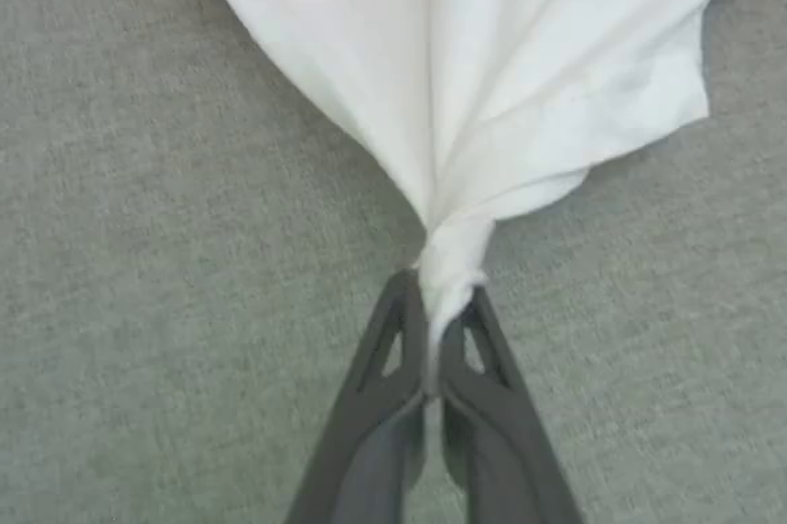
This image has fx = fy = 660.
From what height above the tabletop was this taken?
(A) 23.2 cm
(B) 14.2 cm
B
